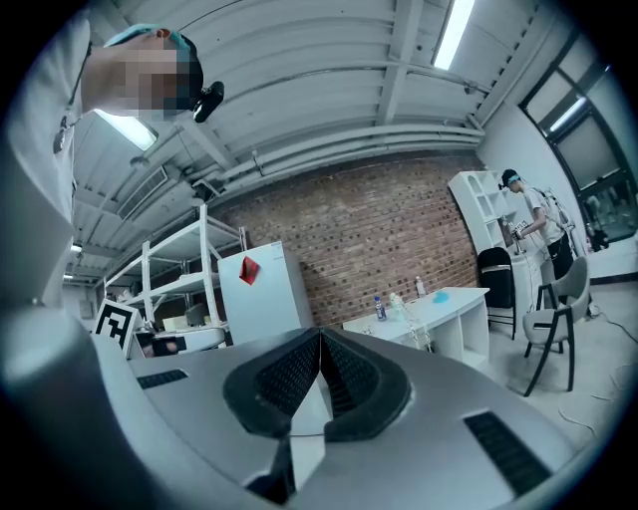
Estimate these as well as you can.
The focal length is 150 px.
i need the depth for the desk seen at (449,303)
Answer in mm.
932 millimetres
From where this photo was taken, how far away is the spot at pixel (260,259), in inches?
37.4 inches
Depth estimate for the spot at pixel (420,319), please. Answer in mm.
902 millimetres
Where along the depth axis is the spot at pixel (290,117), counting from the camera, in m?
1.275 metres
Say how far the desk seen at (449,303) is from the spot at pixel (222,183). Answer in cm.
257.9 centimetres
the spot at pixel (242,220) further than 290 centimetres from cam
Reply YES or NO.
NO
